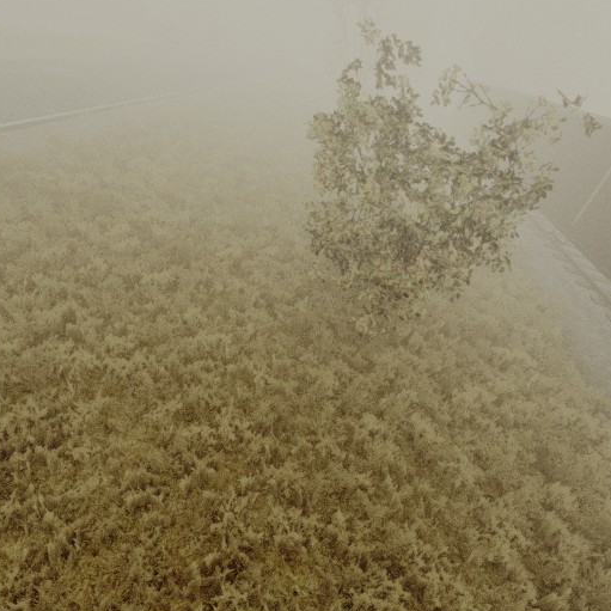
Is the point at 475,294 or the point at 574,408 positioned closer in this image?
the point at 574,408

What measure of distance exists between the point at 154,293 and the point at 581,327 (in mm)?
11649

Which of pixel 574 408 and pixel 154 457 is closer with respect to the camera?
pixel 154 457

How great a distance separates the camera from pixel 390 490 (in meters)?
6.05

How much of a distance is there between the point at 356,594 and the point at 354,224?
6161mm

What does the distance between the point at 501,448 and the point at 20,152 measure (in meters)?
15.2

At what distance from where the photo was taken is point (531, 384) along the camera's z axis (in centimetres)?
910

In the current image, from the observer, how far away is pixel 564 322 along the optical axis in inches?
441

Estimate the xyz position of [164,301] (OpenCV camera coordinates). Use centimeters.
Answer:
(-289, -11, 790)

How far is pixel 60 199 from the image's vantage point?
33.4 feet

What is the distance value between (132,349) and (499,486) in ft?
22.7

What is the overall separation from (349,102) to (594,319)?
33.7 feet

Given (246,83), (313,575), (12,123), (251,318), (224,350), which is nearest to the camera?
(313,575)

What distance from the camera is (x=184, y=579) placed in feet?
15.5

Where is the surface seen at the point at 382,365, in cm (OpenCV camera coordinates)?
(156, 119, 788)

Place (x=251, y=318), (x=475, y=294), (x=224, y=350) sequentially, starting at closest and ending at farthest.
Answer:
(x=224, y=350), (x=251, y=318), (x=475, y=294)

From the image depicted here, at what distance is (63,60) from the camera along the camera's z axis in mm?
22143

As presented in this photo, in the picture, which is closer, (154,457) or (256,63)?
(154,457)

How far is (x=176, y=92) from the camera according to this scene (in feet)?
75.1

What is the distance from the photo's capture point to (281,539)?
5.12 meters

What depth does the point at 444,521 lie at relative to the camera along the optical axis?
19.6 feet
